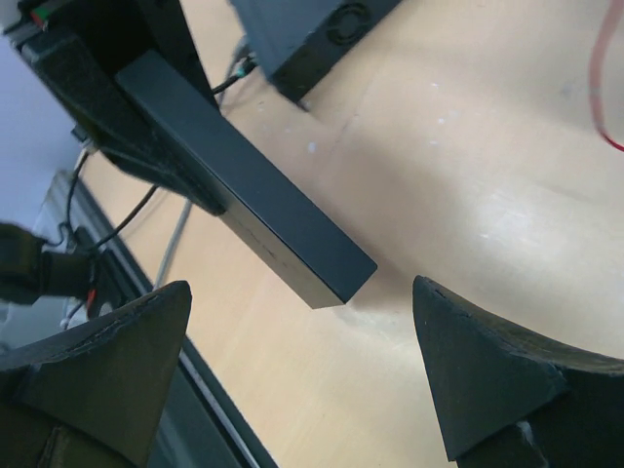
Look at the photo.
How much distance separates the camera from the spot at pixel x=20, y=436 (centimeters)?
6.4 centimeters
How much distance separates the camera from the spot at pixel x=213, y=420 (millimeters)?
355 millimeters
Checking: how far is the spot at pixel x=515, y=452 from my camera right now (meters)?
0.074 meters
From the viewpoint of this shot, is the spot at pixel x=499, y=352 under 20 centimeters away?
Yep
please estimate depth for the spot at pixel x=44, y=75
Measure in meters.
0.168 meters
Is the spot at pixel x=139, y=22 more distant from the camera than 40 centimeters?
Nope
